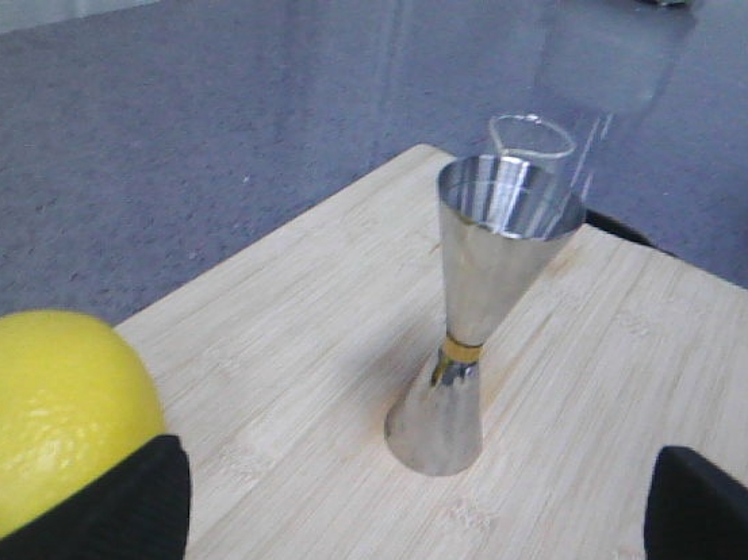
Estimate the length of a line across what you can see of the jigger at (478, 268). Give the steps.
Real size ≈ 12.3 cm
Opposite edges: (396, 456), (526, 161)
Size in the image = sqrt((526 - 396)^2 + (456 - 161)^2) = 322 px
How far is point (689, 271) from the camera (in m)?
0.414
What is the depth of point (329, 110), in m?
0.532
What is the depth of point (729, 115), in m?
0.694
